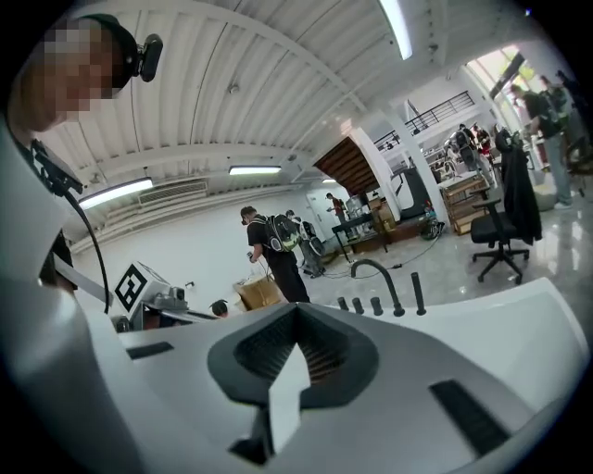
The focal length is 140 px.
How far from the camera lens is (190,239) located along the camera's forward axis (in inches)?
88.27

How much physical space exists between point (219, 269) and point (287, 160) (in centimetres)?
247.4

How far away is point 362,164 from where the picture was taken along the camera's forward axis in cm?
302.4

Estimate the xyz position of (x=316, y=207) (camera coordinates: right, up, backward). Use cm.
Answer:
(61.2, 74.5, -396.6)

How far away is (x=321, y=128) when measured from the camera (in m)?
2.18

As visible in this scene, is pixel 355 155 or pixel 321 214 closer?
pixel 355 155

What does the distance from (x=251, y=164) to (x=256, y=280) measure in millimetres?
2006

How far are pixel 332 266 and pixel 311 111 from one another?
8.873 feet

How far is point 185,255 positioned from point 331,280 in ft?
8.24

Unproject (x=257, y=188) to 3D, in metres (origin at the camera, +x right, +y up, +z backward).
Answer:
(-0.831, 1.010, -3.006)

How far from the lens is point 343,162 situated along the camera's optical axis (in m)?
3.05

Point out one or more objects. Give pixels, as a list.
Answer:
- faucet (392, 289)

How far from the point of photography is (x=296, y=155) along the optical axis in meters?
2.32

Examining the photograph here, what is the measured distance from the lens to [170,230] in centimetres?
204.5

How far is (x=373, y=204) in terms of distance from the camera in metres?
2.77

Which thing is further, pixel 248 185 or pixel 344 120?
pixel 248 185

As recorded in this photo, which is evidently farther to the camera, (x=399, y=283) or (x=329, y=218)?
(x=329, y=218)

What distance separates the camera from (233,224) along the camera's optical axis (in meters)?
2.80
